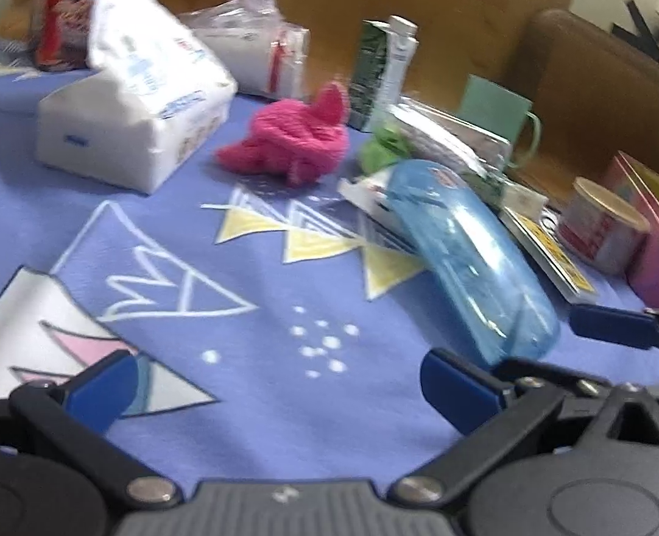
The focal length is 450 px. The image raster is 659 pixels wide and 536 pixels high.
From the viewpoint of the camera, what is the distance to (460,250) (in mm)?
237

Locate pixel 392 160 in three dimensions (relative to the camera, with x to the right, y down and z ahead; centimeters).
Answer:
(4.9, -8.2, 34.2)

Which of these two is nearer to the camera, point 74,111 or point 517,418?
point 517,418

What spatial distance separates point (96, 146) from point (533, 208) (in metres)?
0.318

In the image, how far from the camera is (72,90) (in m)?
0.212

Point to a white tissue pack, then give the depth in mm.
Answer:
(134, 116), 220 mm

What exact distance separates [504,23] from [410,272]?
442 millimetres

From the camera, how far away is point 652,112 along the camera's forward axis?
0.527 m

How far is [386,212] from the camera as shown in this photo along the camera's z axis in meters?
0.296

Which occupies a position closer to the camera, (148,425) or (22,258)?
(148,425)

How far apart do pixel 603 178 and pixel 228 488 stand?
2.208 feet

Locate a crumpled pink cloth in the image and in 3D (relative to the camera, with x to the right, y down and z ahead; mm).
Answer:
[292,140], at (-23, -81, 279)

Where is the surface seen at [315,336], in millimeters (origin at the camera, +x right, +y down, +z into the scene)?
(-6, 31, 203)

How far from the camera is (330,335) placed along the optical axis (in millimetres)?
205

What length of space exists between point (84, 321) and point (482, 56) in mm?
567

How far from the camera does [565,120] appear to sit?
1.781ft

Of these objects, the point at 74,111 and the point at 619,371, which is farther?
the point at 619,371

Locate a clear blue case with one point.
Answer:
[469, 256]

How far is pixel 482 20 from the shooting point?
1.655 ft

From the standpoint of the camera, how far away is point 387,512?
0.057 meters
